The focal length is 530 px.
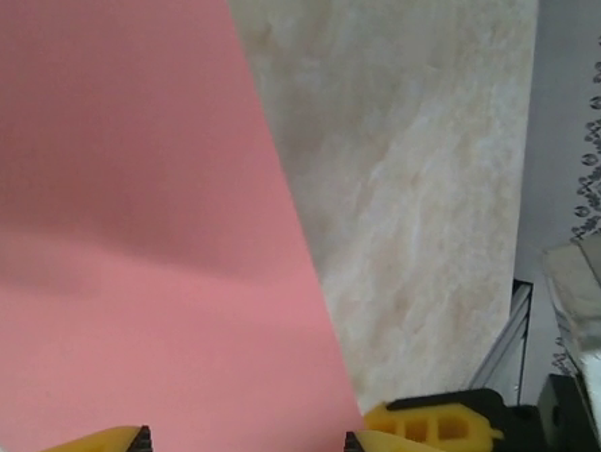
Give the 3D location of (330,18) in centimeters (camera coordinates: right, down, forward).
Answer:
(1.3, -9.1, 24.3)

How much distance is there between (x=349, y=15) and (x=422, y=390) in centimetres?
29.9

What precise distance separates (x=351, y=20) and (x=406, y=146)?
95 millimetres

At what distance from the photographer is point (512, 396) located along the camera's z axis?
725 mm

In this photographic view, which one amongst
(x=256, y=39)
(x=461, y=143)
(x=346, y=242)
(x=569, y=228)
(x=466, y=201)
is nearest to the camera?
(x=256, y=39)

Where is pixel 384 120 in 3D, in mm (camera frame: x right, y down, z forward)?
(45, -57, 300)

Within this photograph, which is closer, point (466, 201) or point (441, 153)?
point (441, 153)

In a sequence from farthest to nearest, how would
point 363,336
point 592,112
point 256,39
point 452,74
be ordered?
point 592,112 > point 452,74 > point 363,336 > point 256,39

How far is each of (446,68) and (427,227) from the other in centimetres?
10.4

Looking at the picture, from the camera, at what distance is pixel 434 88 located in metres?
0.347

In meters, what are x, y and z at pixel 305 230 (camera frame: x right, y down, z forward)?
(0.002, 0.002, 0.253)

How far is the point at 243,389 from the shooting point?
0.146 m

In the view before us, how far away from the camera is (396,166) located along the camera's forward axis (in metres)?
0.323

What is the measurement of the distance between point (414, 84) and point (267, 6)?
5.50 inches

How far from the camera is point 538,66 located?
0.589m

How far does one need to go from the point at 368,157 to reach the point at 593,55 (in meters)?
0.387

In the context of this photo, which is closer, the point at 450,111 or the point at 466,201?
the point at 450,111

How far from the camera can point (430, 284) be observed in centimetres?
40.2

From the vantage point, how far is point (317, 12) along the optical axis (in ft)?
0.769

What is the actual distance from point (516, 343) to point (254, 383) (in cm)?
61.6

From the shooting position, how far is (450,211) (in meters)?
0.409

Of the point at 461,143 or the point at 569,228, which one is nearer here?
the point at 461,143

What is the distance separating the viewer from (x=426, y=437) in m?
0.177
